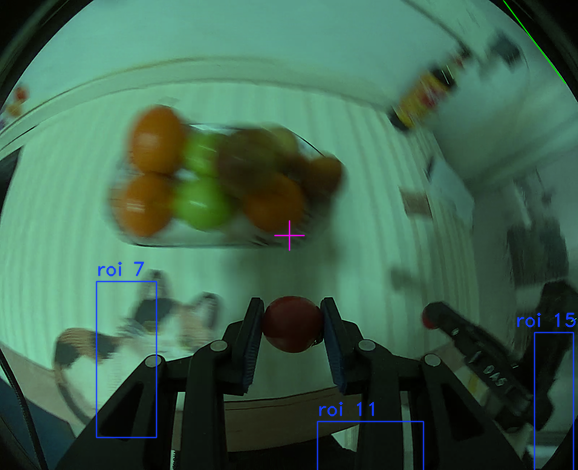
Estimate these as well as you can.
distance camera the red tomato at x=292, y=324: 9.9 centimeters.
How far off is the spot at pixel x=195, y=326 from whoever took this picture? 23.0 centimeters.
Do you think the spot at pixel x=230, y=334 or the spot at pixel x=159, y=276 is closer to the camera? The spot at pixel x=230, y=334.
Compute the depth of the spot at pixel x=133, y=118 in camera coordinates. 25.9 centimeters.
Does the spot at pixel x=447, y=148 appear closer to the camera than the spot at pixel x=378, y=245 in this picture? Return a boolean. False
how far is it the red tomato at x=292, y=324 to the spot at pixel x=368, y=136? 41.4 centimeters.
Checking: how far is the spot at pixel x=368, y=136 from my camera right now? 38.6 centimeters.
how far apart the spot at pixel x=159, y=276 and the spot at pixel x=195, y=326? 7.4 centimeters.
